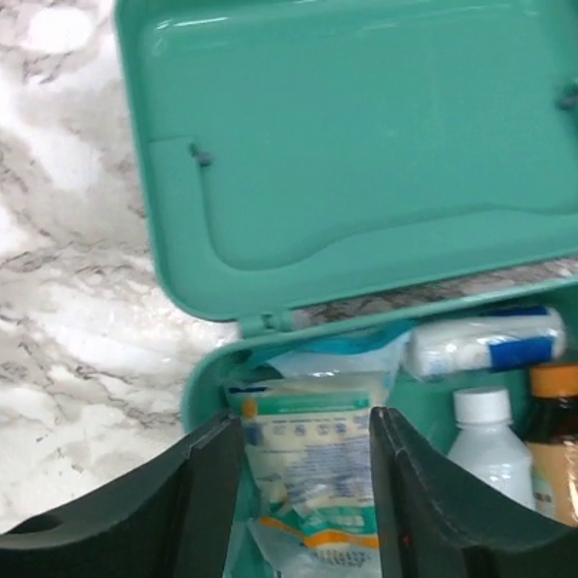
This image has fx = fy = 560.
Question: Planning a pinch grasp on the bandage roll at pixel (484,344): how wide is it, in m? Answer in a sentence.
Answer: The estimated width of the bandage roll at pixel (484,344) is 0.03 m.

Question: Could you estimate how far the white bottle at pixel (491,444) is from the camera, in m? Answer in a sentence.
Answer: The white bottle at pixel (491,444) is at a depth of 0.29 m.

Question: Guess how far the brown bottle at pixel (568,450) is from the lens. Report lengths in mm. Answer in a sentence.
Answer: The depth of the brown bottle at pixel (568,450) is 294 mm.

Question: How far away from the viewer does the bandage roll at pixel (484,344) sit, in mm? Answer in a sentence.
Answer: The z-distance from the camera to the bandage roll at pixel (484,344) is 301 mm.

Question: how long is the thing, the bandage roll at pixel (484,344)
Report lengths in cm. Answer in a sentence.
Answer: Taking its longest dimension, the bandage roll at pixel (484,344) measures about 9 cm.

